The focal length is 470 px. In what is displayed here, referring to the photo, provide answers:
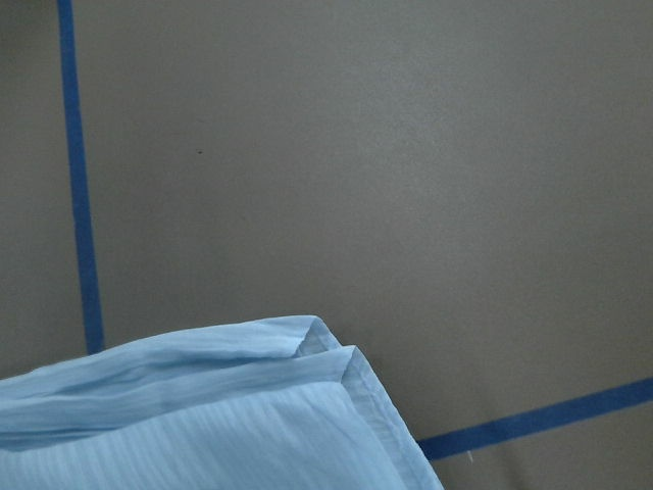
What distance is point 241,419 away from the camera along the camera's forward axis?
0.747ft

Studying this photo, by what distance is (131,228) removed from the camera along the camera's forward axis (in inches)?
10.48

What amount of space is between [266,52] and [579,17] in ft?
0.630

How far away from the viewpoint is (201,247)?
0.850 ft

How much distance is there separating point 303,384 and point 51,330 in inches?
5.47

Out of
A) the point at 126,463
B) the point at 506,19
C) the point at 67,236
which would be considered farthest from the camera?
the point at 506,19

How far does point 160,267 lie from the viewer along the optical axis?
25.7 centimetres

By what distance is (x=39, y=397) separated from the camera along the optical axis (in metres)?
0.232

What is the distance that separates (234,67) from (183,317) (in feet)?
0.514

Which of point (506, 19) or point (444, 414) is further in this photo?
point (506, 19)

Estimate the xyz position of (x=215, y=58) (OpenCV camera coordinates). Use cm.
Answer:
(-7.1, -11.7, 29.8)

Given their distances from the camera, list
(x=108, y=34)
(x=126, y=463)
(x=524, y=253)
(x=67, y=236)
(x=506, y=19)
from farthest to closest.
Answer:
1. (x=108, y=34)
2. (x=506, y=19)
3. (x=67, y=236)
4. (x=524, y=253)
5. (x=126, y=463)

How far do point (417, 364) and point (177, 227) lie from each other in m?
0.149

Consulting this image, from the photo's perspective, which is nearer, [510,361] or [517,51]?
[510,361]

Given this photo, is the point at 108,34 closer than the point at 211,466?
No

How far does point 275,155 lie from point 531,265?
15.1 centimetres

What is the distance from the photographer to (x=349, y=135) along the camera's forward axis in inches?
10.77

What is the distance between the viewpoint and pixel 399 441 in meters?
0.218

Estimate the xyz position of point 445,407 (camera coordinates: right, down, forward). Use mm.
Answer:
(55, 77, 222)

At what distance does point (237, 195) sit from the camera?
0.877 feet

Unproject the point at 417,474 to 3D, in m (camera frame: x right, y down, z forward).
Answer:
(0.041, 0.104, 0.212)

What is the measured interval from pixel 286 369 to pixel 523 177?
0.533 feet

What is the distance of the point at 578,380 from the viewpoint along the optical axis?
0.222 metres
